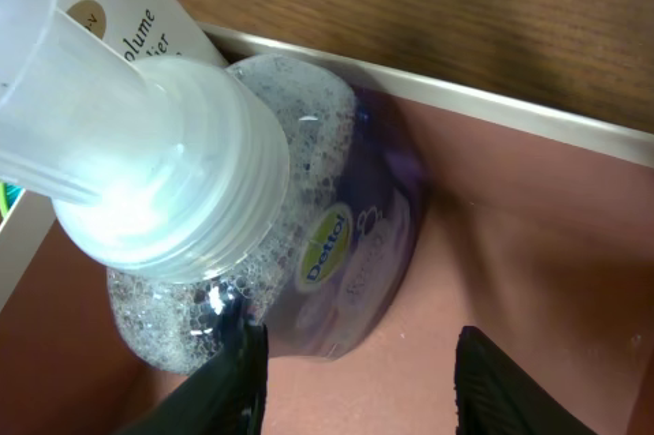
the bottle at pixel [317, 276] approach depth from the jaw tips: 2.0 cm
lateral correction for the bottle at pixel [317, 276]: left
